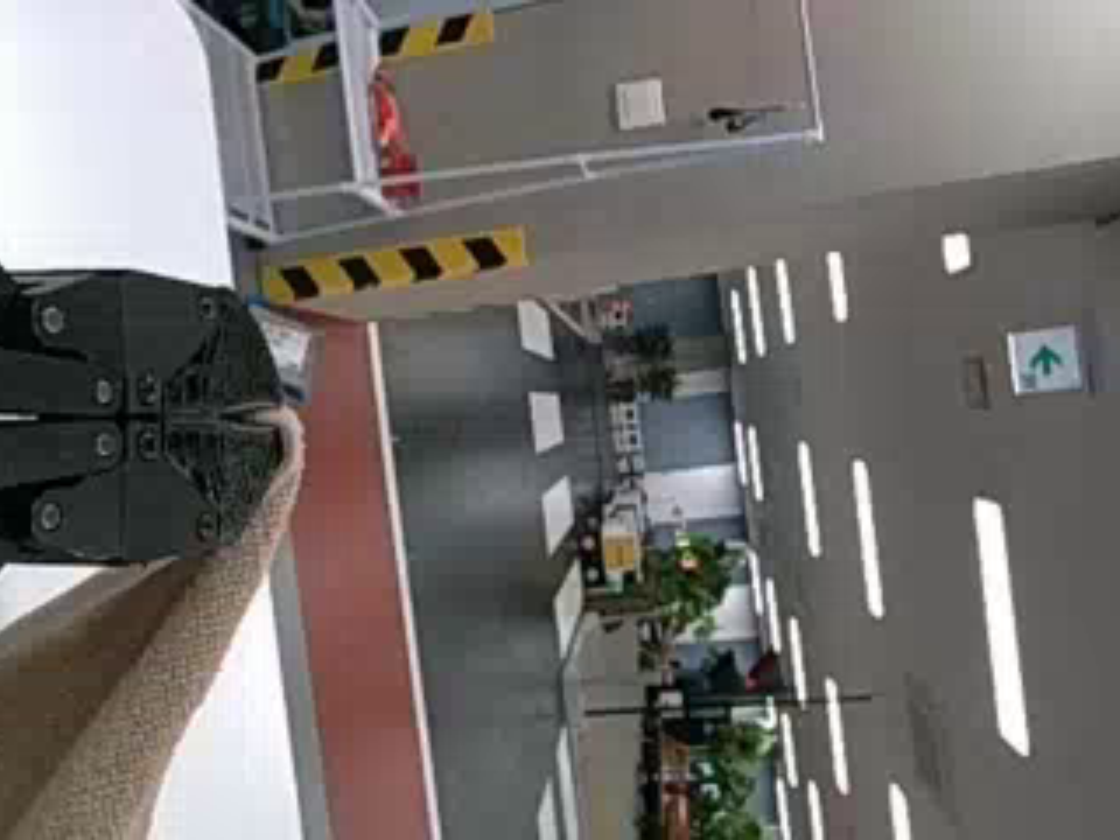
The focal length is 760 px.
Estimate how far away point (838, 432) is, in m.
6.889
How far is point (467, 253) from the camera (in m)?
2.140
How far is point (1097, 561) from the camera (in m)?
2.876
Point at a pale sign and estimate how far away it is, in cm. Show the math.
Position in the image: (1048, 362)
Endpoints: (1012, 364), (1078, 357)
Size in the image = √((1078 − 1012)² + (364 − 357)²) = 66 px
Real size ≈ 22.9 cm
Depth = focal length × real size / size in the image = 760 × 22.9 / 66 = 263.7 cm
